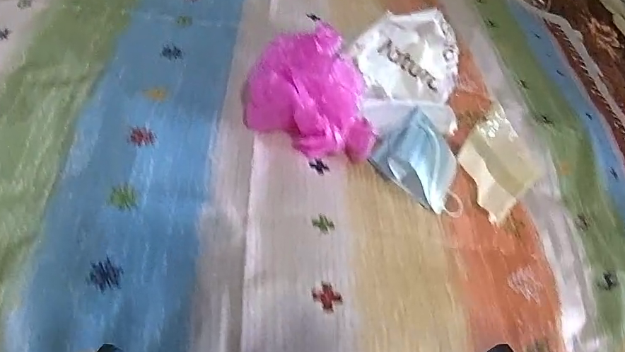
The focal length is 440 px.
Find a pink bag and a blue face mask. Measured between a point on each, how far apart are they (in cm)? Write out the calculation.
Pink bag: pixel (303, 90), depth ≈ 32.5 cm
Blue face mask: pixel (413, 157), depth ≈ 34.4 cm
Difference in the image plane ≈ 10.2 cm
Depth difference = 34.4 - 32.5 = 1.9 cm
Distance = sqrt(difference in the image plane^2 + depth difference^2) = sqrt(10.2^2 + 1.9^2) = 10.4 cm
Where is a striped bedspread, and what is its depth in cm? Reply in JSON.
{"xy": [5, 167], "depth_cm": 27.1}
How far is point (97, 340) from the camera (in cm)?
23.5
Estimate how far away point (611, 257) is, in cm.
42.0
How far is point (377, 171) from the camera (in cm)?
37.1
